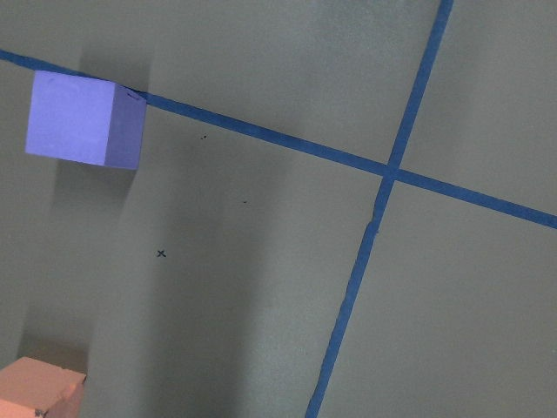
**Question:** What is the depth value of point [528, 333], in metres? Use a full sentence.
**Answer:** The z-distance from the camera to point [528, 333] is 0.338 m.

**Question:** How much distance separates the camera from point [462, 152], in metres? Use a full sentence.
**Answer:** Looking through the camera, point [462, 152] is about 0.332 m away.

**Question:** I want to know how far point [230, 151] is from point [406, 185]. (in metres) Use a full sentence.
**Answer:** From point [230, 151] to point [406, 185] it is 0.150 m.

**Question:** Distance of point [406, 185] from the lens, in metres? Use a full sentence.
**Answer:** From the viewpoint of this photo, point [406, 185] is 0.335 m away.

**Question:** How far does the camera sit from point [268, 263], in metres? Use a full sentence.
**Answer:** Point [268, 263] sits 0.343 m from the camera.

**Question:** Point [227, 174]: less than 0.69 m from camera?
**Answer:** yes

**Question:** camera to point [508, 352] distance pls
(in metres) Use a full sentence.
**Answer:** Relative to the camera, point [508, 352] sits at a depth of 0.339 m.

